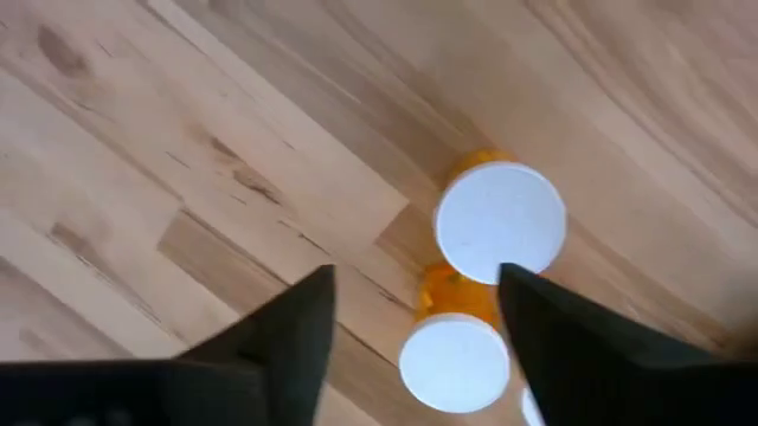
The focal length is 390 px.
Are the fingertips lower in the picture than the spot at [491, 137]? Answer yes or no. Yes.
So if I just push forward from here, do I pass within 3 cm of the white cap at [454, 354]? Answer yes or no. No.
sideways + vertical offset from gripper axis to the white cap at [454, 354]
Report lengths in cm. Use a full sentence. The in-plane displacement from the gripper axis to the white cap at [454, 354] amounts to 2 cm to the right and 5 cm down.
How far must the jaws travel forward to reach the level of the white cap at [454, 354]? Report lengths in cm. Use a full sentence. The axial distance from the jaws to the white cap at [454, 354] is 3 cm.
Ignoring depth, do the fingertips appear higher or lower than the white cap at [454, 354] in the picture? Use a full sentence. In the picture, the fingertips appear higher than the white cap at [454, 354].
